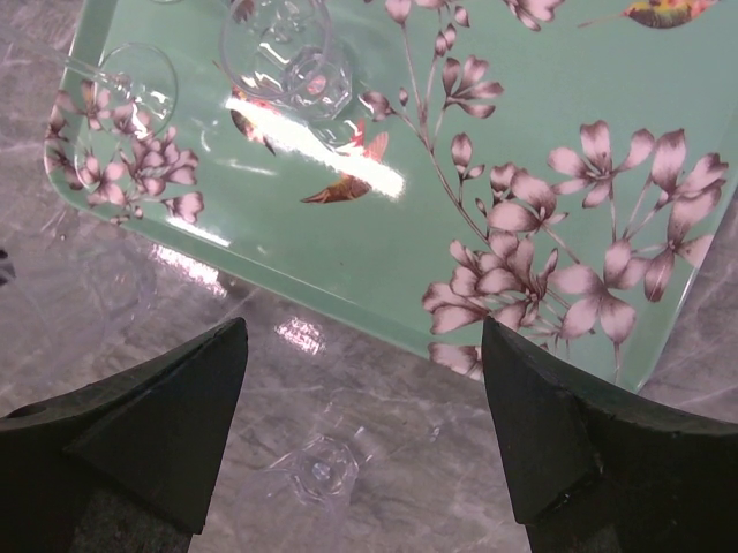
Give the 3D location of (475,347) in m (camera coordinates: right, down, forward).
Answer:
(0.062, 0.047, 0.289)

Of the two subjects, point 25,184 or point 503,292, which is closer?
point 503,292

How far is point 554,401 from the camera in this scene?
0.281 ft

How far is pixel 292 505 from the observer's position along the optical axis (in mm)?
325

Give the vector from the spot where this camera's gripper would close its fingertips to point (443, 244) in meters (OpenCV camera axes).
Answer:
(0.047, -0.037, 0.143)

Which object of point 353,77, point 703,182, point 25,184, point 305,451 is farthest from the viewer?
point 25,184

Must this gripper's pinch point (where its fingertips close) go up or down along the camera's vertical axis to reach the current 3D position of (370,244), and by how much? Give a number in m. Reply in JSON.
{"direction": "up", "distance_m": 0.038}

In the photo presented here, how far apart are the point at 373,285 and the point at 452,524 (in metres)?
0.168

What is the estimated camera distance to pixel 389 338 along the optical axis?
28.9 cm

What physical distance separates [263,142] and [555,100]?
0.634ft

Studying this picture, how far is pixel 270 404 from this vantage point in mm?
326

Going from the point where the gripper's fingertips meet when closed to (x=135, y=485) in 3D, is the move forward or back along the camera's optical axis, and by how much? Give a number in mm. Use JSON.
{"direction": "back", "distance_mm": 67}

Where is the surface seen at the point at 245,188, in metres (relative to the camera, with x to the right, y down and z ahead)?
(-0.094, -0.061, 0.322)

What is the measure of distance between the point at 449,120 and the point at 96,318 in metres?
0.309

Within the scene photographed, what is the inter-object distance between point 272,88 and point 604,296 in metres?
0.258

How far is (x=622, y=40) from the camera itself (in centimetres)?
26.6

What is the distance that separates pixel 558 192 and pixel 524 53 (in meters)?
0.089

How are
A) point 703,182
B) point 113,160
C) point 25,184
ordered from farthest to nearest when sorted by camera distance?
point 25,184 > point 113,160 > point 703,182

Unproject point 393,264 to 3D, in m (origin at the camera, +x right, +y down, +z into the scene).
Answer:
(0.011, -0.006, 0.299)

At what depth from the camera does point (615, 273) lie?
0.884ft

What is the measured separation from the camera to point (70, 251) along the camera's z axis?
0.362 m

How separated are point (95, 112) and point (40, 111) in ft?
0.193

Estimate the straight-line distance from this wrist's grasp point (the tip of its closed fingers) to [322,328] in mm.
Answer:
171

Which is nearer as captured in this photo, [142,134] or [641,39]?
[641,39]

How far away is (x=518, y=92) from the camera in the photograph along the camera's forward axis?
279 millimetres

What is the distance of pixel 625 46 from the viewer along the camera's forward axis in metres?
0.265

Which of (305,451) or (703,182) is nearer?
(703,182)
